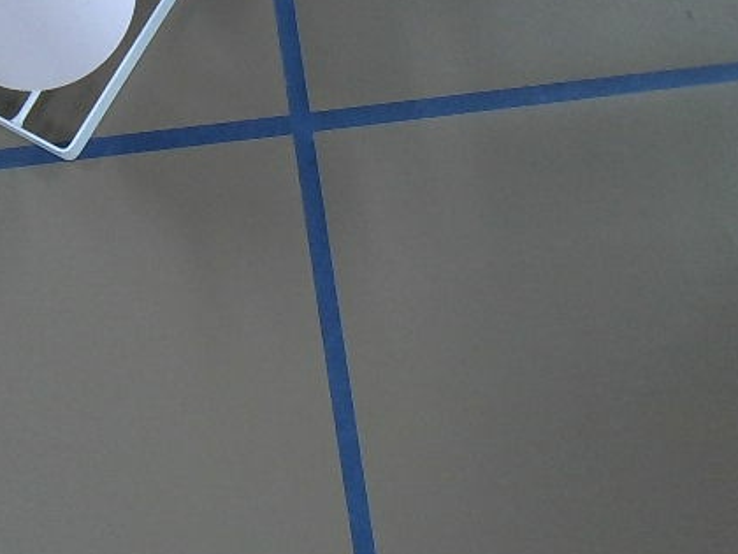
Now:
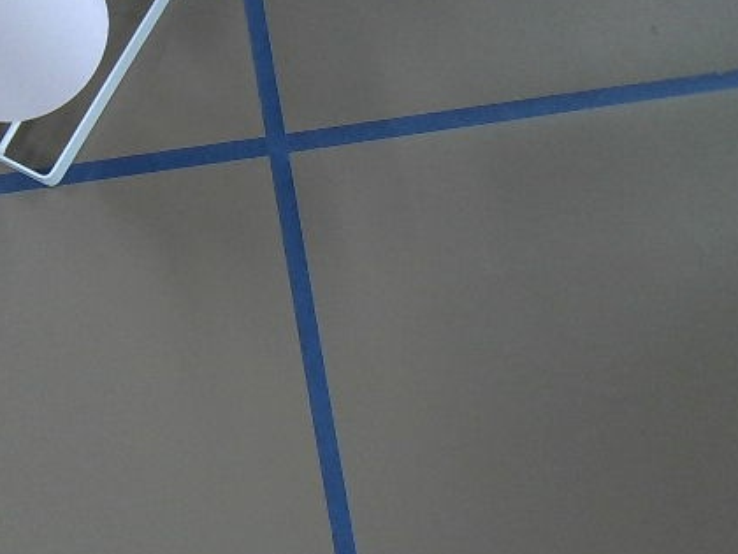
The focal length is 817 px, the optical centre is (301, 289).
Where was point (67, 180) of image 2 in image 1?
[86, 154]
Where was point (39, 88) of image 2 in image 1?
[64, 56]
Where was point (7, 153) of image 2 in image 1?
[25, 125]
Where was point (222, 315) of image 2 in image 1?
[241, 297]
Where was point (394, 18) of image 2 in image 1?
out of view
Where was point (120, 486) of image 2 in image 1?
[134, 468]
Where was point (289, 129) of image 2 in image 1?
[314, 107]
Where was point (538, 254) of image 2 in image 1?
[566, 241]
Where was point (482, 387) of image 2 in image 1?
[505, 377]
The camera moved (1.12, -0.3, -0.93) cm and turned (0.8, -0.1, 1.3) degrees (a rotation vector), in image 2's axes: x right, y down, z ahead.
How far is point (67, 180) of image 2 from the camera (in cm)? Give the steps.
Match in image 1: (86, 154)
Lens distortion: small
With the camera's turn undone = (86, 154) rotated by (-0.8, 0.1, -1.3) degrees = (85, 171)
Parallax in x = 85 − 67 = 18 px
Pixels from centre = 85 − 301 = -216 px
Depth = (focal length × move right − pixels from centre × move ahead) ÷ parallax = (817 × 1.12 − (-216) × (-0.93)) ÷ 18 = (915.04 − 200.88) ÷ 18 = 714.16 ÷ 18 = 39.7 cm
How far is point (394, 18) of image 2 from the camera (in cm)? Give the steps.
Match in image 1: out of view, so can't triangulate
Estimated depth ≈ 41.9 cm
